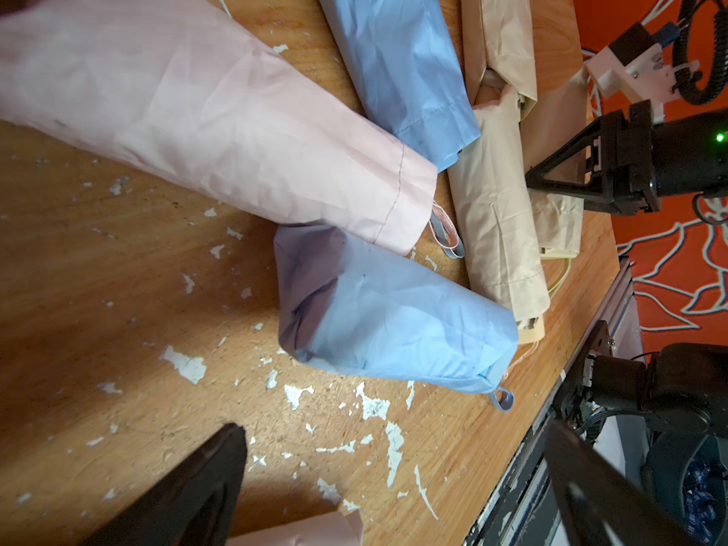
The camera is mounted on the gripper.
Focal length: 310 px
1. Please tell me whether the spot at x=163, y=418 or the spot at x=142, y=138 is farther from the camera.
The spot at x=163, y=418.
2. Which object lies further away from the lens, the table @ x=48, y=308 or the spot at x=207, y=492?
The table @ x=48, y=308.
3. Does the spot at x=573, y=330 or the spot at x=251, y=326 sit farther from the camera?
The spot at x=573, y=330.
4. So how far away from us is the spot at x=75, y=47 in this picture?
About 3.6 inches.
